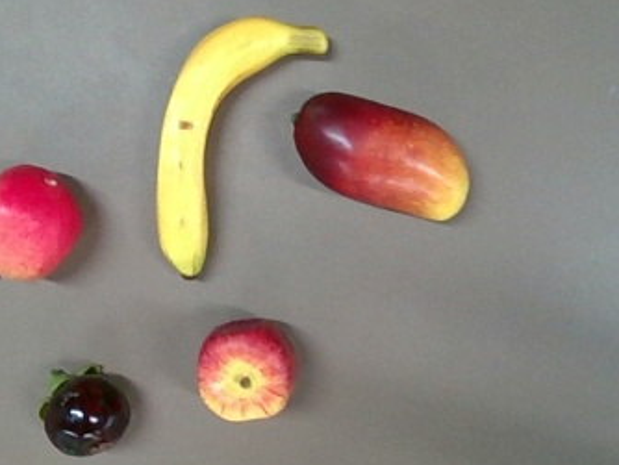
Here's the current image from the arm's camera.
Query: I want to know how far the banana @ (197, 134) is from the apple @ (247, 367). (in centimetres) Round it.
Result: 16
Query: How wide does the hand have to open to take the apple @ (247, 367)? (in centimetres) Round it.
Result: 7
